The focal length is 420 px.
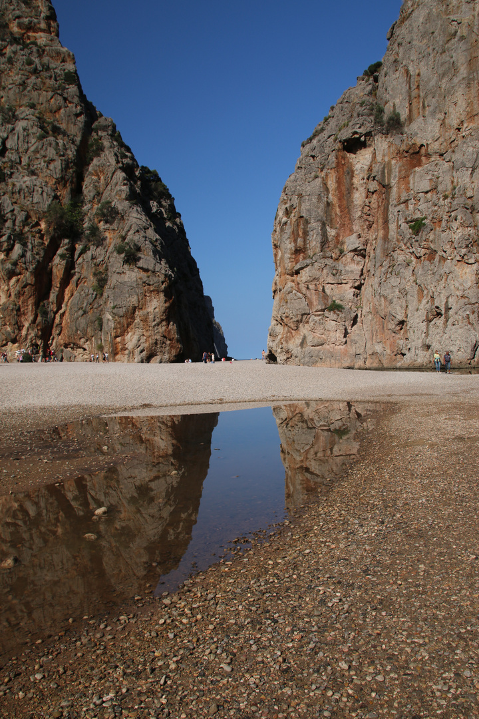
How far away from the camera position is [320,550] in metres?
5.26

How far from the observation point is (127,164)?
49.6 metres

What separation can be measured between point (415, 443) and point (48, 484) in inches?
323

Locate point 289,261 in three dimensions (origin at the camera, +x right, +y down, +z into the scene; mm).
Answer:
(4778, -9395, 40969)

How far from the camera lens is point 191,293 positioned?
208ft

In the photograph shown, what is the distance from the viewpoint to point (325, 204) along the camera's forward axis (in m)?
39.8

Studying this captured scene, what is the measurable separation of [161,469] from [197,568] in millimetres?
4668

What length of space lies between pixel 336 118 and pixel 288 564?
46.0 meters

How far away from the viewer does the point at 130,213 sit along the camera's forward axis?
44.5 m

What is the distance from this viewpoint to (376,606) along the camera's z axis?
13.0 feet

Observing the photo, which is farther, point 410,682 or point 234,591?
point 234,591

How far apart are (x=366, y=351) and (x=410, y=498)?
3107 centimetres

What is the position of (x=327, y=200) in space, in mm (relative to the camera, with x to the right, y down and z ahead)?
(8258, -14926, 39812)

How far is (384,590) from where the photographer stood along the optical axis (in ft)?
13.9

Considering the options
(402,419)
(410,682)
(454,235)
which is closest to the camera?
(410,682)

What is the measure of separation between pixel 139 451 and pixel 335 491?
5.61m

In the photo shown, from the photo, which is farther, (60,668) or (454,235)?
(454,235)

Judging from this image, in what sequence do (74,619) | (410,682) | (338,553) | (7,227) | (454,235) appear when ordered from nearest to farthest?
(410,682) < (74,619) < (338,553) < (454,235) < (7,227)

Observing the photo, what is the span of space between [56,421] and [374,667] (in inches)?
549

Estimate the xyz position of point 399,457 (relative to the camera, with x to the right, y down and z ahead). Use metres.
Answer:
(3.43, 2.09, 9.11)

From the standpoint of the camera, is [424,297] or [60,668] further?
[424,297]

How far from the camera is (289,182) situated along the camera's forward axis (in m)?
43.2

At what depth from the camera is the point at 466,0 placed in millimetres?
31891
